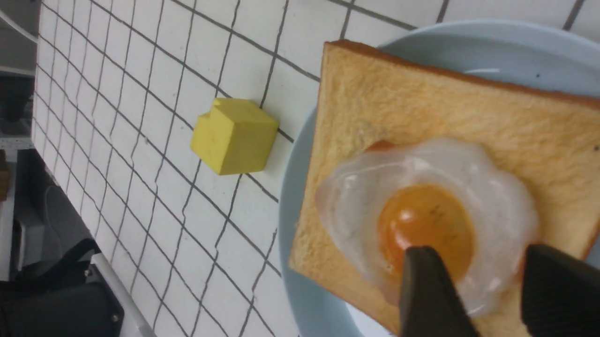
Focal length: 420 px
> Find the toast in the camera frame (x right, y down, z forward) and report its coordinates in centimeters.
3.6, -3.1, 17.3
